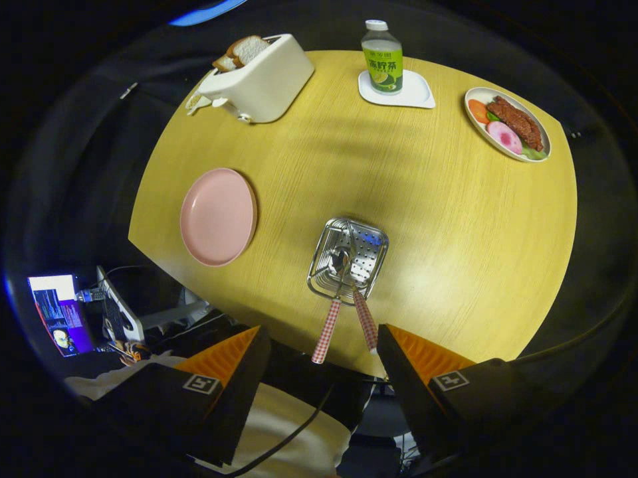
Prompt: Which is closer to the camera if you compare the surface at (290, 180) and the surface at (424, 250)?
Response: The surface at (424, 250).

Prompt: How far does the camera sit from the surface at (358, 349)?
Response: The depth is 31.9 cm.

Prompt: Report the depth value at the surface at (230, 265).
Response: It's 39.4 cm away.

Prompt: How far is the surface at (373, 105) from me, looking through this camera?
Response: Looks like 32.3 cm.

